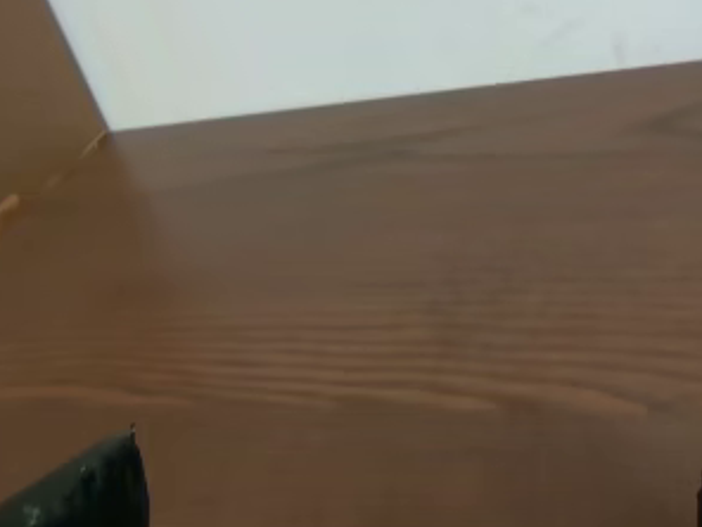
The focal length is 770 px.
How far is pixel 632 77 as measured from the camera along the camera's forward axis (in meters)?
0.55

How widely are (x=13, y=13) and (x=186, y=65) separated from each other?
0.15 m

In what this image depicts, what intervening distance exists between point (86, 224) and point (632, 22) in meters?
0.44

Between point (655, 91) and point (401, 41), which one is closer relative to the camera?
point (655, 91)

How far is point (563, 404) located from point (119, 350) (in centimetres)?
25.5

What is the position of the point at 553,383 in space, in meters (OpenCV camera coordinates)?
(0.089, 0.052, 0.332)

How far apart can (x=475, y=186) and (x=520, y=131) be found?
2.92 inches

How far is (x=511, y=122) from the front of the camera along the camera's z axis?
54.6 centimetres

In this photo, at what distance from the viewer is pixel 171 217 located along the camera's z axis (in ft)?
1.89

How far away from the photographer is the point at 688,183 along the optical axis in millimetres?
421

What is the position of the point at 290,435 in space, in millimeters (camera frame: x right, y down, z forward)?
(-26, 77, 357)

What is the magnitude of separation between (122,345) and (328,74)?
1.015 ft

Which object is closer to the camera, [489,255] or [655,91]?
[489,255]

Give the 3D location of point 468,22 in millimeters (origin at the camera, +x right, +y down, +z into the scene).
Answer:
(93, -189, 588)

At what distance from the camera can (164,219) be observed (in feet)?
1.89

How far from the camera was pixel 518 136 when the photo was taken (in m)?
0.53

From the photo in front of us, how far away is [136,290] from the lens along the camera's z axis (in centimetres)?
50.2

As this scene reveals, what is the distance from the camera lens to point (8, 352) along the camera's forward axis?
1.593 ft

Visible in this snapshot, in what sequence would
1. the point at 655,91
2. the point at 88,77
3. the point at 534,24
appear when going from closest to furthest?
the point at 655,91 < the point at 534,24 < the point at 88,77

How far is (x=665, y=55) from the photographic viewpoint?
0.55 metres

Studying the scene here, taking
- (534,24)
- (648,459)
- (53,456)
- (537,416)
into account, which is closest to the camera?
(648,459)

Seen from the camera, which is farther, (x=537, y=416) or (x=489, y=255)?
(x=489, y=255)

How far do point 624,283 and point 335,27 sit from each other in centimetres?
36.2
